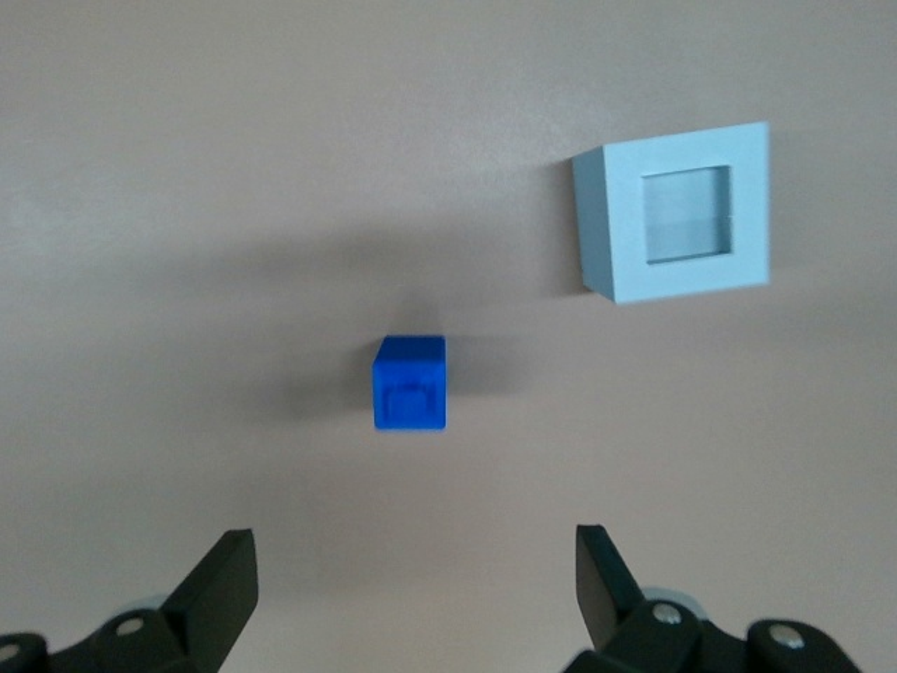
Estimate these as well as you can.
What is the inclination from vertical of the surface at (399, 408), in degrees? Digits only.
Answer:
84
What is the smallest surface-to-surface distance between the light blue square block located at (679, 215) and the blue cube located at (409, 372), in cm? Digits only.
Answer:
10
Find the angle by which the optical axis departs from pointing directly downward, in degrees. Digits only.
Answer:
12
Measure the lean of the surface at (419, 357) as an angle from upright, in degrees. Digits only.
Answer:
3
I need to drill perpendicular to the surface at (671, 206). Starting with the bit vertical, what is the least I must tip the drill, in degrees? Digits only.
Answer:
3
